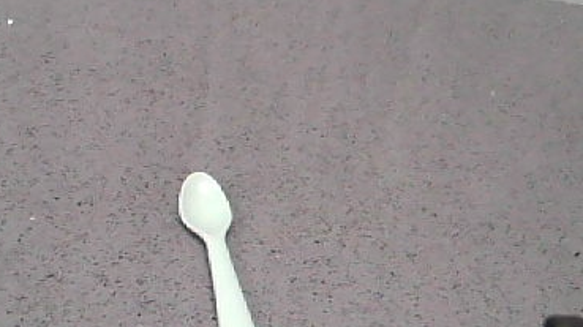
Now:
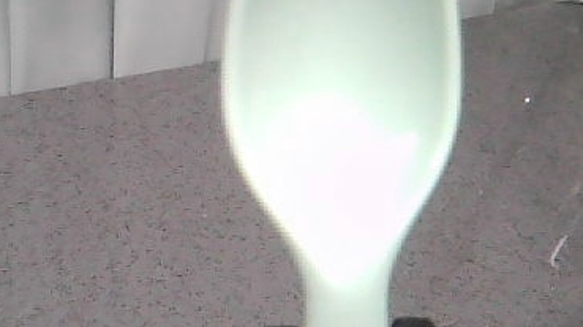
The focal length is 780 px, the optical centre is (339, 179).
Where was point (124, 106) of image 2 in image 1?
[438, 1]
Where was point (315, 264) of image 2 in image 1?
moved
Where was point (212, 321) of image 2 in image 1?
[484, 166]
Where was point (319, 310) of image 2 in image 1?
moved
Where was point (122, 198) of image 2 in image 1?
[423, 60]
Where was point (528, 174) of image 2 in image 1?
out of view
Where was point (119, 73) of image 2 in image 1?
out of view
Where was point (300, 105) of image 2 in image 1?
out of view
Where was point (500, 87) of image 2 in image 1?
out of view
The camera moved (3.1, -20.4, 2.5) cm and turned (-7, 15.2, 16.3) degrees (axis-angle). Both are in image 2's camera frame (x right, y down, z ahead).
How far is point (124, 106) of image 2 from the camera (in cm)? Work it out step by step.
Same point in image 1: (438, 1)
Lens distortion: small
Without the rotation = (438, 1) rotated by (7, -15.2, -16.3) degrees = (161, -96)
Parallax in y = -96 − 106 = -202 px
Pixels from centre = -96 − 179 = -275 px
Depth = (focal length × move down − pixels from centre × move ahead) / parallax = (780 × (-20.4) − (-275) × 2.5) / (-202) = (-15912 − (-687.5)) / (-202) = -15224.5 / (-202) = 75.4 cm
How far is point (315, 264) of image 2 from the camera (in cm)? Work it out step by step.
Same point in image 1: it moved, so can't triangulate
Depth ≈ 12.0 cm
